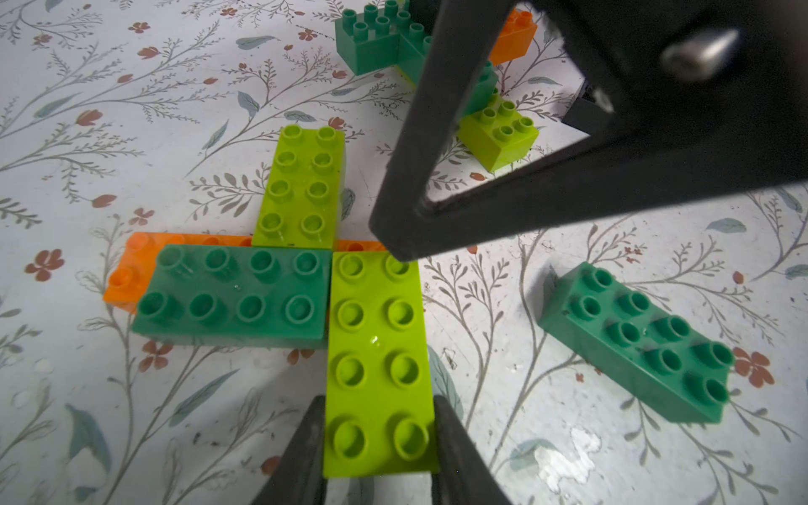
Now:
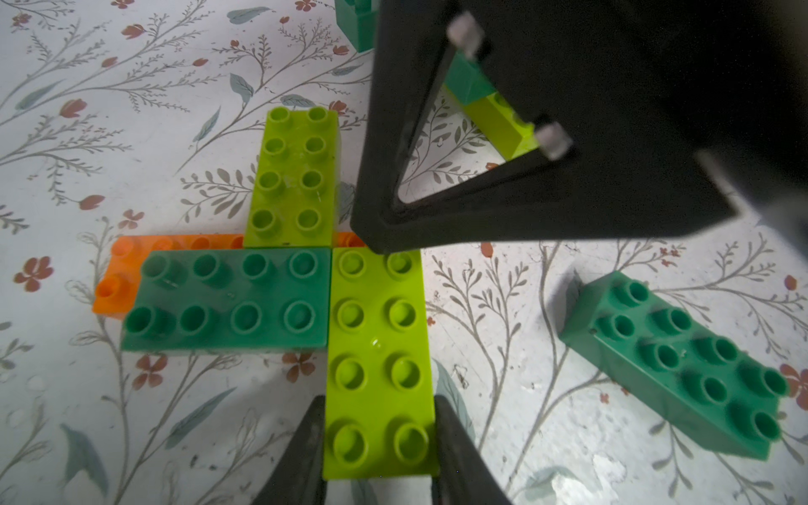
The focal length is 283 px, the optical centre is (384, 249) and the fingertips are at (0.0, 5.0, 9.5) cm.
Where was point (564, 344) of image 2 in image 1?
[542, 330]
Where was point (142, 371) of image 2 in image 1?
[148, 354]
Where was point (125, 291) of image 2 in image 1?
[135, 282]
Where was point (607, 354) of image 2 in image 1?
[581, 337]
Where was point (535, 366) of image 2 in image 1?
[516, 349]
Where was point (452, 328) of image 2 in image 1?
[441, 315]
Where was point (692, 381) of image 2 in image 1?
[652, 355]
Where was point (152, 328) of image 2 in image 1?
[163, 312]
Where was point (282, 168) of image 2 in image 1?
[292, 178]
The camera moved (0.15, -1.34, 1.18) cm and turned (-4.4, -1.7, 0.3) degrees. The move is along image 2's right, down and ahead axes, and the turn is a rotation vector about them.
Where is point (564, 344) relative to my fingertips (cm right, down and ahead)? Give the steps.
Same point in image 1: (542, 330)
Lens distortion: small
With the camera's turn undone = (542, 330) rotated by (4.4, 1.7, -0.3) degrees = (550, 307)
Disparity in y = 307 - 344 = -37 px
Pixels from centre = 307 - 249 = 58 px
Depth = (focal length · move down - pixels from centre · move ahead) / disparity = (283 · (-1.34) - 58 · 1.18) / (-37) = (-379.22 - 68.44) / (-37) = -447.66 / (-37) = 12.1 cm
Right of the camera ≈ 7.7 cm
Down from the camera ≈ 3.8 cm
Offset = (right, down, depth) - fingertips = (7.7, 3.8, 12.1) - (0.0, 5.0, 9.5) = (7.7, -1.2, 2.6) cm
Between the fingers? no
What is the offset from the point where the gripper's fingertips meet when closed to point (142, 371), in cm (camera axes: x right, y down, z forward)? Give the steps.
Same point in image 1: (148, 354)
Lens distortion: small
With the camera's turn undone = (148, 354) rotated by (4.4, 1.7, -0.3) degrees = (168, 329)
Disparity in y = 329 - 371 = -42 px
Pixels from centre = 329 - 249 = 80 px
Depth = (focal length · move down - pixels from centre · move ahead) / disparity = (283 · (-1.34) - 80 · 1.18) / (-42) = (-379.22 - 94.4) / (-42) = -473.62 / (-42) = 11.3 cm
Right of the camera ≈ -9.7 cm
Down from the camera ≈ 4.6 cm
Offset = (right, down, depth) - fingertips = (-9.7, 4.6, 11.3) - (0.0, 5.0, 9.5) = (-9.7, -0.4, 1.8) cm
Between the fingers? no
